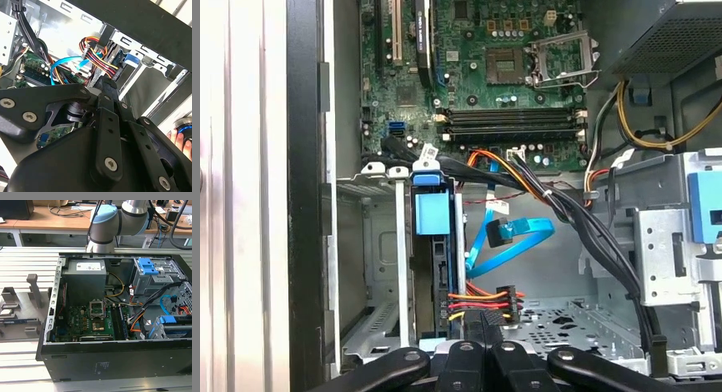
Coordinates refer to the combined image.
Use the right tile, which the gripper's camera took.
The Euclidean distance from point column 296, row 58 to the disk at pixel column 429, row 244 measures 14.1 centimetres.
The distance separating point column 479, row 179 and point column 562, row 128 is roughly 12.1 centimetres.
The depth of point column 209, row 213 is 36.3 centimetres.
